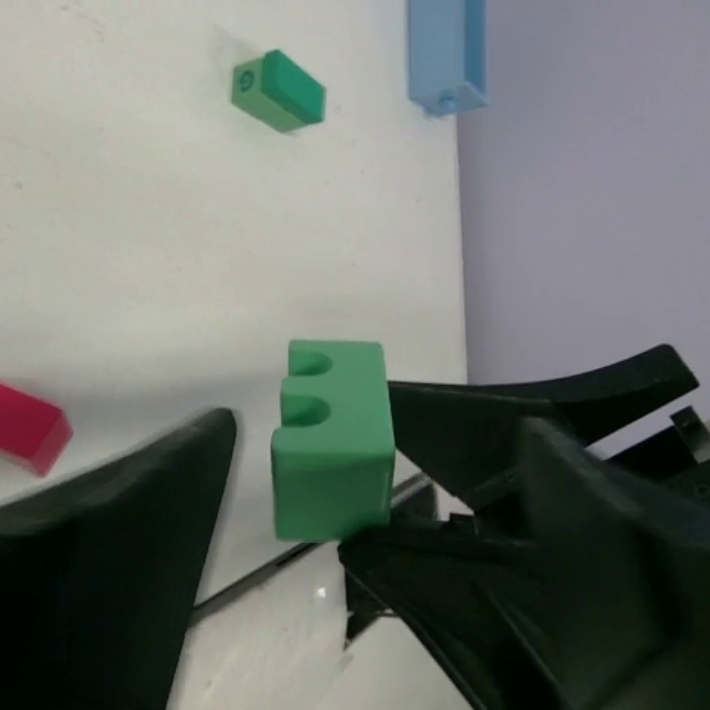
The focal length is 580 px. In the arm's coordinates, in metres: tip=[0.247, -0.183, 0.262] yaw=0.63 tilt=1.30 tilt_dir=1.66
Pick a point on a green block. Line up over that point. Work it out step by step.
Green block: pixel (274, 89)
Spot straight below the gripper: (374, 425)
Error right in the image: about 0.185 m (measured parallel to the ground, though from here the point appears left of the landing spot)
Error up in the image: about 0.243 m
Image right, in the arm's axes = (cos(yaw), sin(yaw)) = (cos(0.63), sin(0.63)) = (0.808, 0.589)
Image up, in the arm's axes = (-sin(yaw), cos(yaw)) = (-0.589, 0.808)
Move = error right * image right + error up * image up = 0.185 * (0.808, 0.589) + 0.243 * (-0.589, 0.808) = (0.006, 0.305) m
New position = tip + move = (0.247, -0.183) + (0.006, 0.305) = (0.253, 0.122) m
Length of the move = sqrt(0.006^2 + 0.305^2) = 0.305 m
Lined up to begin with (within 0.02 m)? 0.305 >= 0.02, so no
